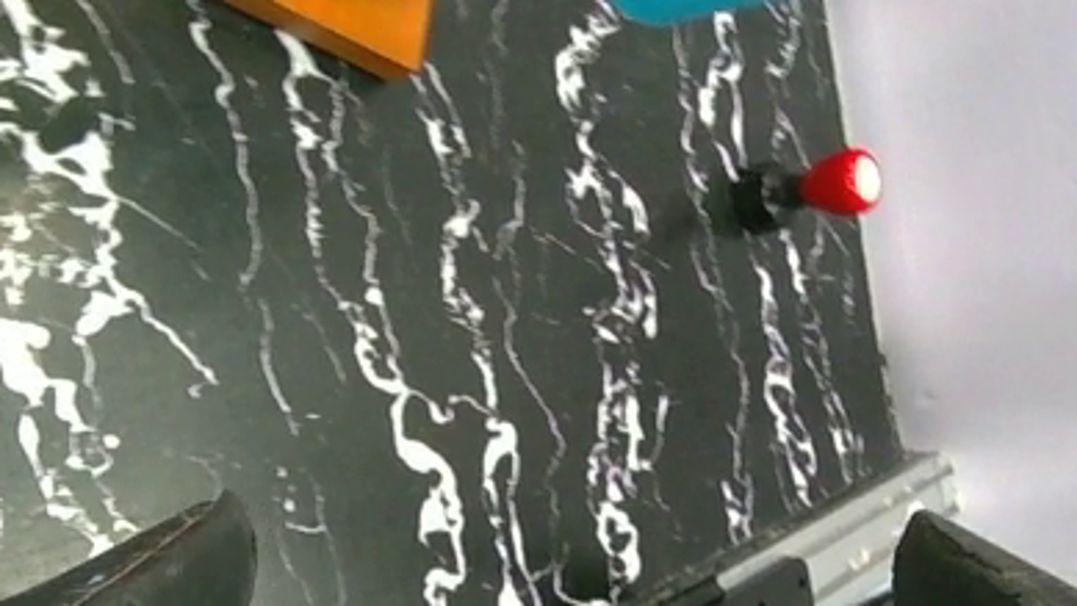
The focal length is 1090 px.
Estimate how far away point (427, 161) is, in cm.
47.2
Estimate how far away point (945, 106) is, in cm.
69.8
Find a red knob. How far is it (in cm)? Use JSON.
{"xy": [843, 186], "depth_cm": 57.8}
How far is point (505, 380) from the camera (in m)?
0.499
